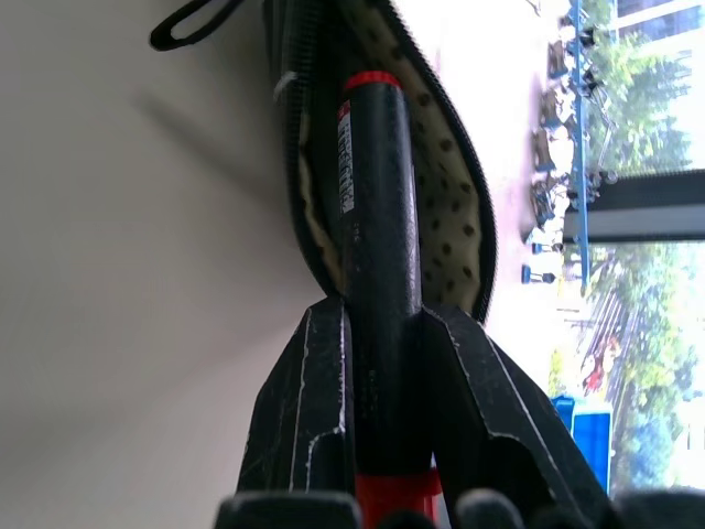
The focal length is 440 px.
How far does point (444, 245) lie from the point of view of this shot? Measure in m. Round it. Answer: 0.14 m
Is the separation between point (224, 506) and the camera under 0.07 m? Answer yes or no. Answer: yes
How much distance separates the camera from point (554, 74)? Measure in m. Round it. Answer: 0.47 m
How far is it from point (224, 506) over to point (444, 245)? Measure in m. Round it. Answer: 0.11 m
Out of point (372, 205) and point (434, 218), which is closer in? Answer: point (372, 205)
